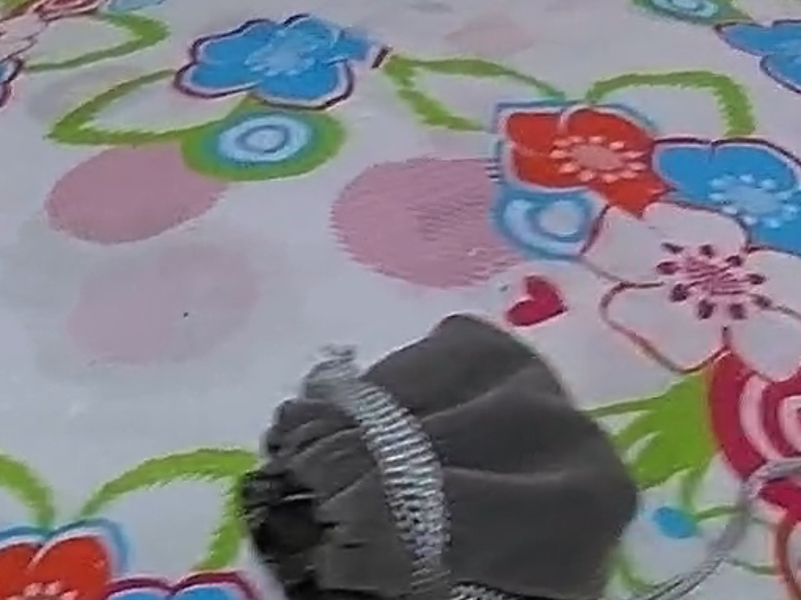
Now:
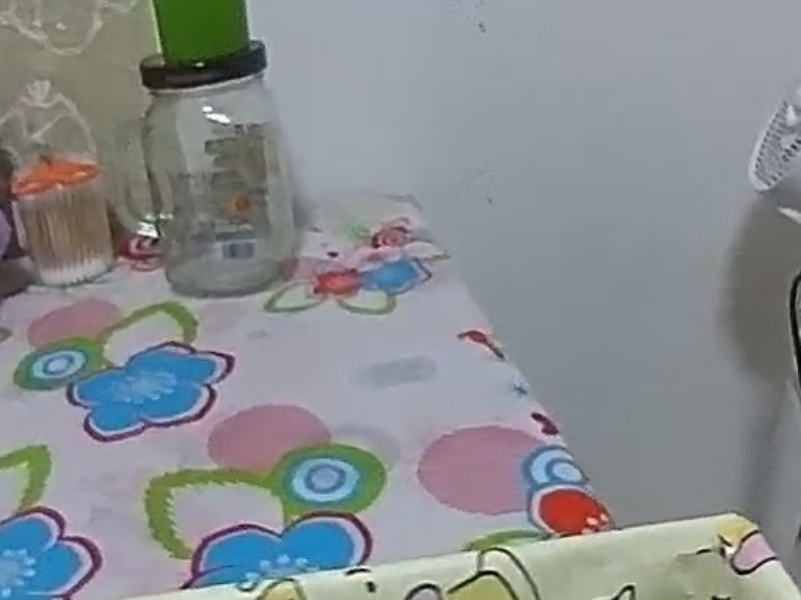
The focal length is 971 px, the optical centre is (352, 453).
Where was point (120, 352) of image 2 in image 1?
[758, 13]
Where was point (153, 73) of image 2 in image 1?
out of view
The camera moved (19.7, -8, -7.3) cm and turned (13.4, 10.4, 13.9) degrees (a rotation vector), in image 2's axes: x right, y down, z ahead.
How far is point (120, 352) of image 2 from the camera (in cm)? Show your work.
Same point in image 1: (758, 13)
Lens distortion: too large to triangulate
Depth ≈ 52.6 cm
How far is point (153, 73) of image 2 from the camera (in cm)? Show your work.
Same point in image 1: out of view, so can't triangulate
Depth ≈ 50.6 cm
